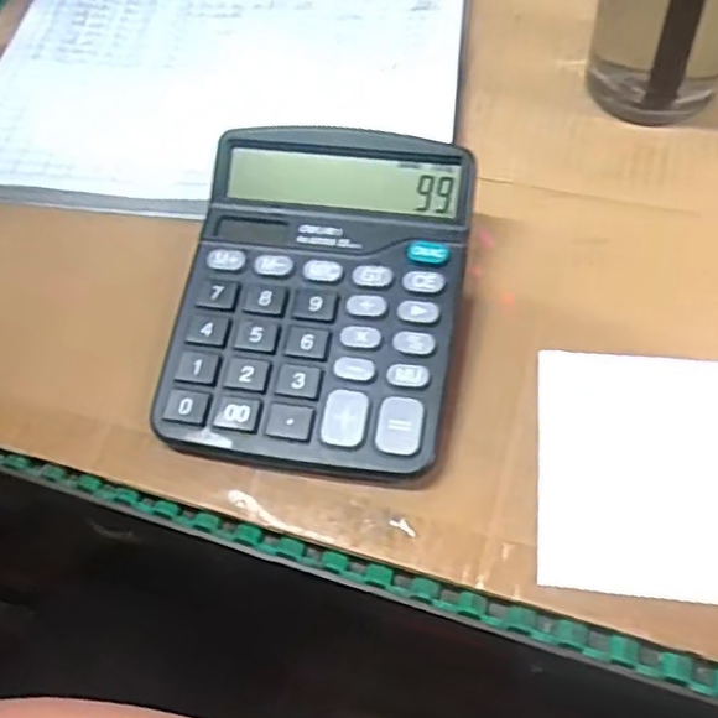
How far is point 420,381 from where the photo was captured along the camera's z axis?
28.2cm

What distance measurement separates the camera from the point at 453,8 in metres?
0.412

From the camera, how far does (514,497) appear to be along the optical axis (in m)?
0.274

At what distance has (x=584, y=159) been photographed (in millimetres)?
359

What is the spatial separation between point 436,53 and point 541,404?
0.213 meters

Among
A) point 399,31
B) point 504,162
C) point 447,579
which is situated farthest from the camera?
point 399,31

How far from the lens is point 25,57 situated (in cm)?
40.7

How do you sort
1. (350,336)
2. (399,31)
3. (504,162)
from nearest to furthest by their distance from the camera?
(350,336), (504,162), (399,31)

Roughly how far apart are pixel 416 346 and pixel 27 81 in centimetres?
27.5

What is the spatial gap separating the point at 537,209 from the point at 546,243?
0.021m

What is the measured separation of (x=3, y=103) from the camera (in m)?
0.386

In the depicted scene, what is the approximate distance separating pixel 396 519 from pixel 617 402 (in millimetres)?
102

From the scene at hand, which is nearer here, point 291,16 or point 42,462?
point 42,462

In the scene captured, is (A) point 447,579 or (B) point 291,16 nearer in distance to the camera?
(A) point 447,579

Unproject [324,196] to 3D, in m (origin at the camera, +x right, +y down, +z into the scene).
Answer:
(-0.015, -0.072, 0.318)

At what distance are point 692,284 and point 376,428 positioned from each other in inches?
6.06

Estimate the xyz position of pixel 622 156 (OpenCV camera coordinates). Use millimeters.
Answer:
(130, -100, 356)

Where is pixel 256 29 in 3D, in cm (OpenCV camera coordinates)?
(-5.9, -19.0, 41.6)

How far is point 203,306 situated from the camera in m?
0.302

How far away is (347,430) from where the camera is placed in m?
0.276

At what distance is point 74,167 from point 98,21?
114 millimetres

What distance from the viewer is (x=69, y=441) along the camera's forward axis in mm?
296

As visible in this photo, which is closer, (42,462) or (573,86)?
(42,462)
